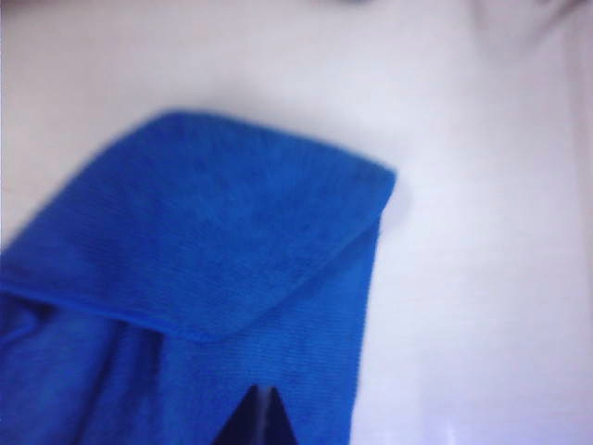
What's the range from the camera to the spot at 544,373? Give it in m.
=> 0.246 meters from the camera.
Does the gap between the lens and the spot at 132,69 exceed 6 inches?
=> yes
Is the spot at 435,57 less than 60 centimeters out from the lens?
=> yes
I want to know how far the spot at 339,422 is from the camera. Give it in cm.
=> Its depth is about 22.8 centimeters.
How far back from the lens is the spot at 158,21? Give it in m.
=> It's 0.238 meters away.
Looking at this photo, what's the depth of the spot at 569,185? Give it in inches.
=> It's 10.0 inches away.
